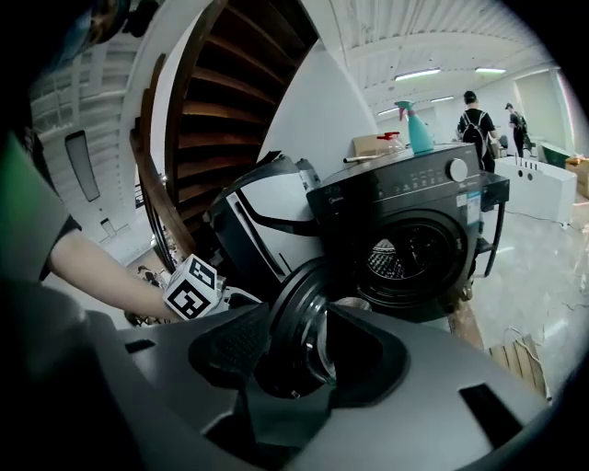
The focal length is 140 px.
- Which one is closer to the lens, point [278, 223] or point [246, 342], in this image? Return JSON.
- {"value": "point [246, 342]"}
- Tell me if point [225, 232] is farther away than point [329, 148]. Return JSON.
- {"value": false}
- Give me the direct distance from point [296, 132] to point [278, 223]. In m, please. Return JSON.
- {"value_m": 1.460}
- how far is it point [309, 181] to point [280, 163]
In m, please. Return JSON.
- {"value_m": 0.672}
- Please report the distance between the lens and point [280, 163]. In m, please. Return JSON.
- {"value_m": 0.711}
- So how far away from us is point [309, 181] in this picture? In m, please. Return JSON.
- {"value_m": 1.330}
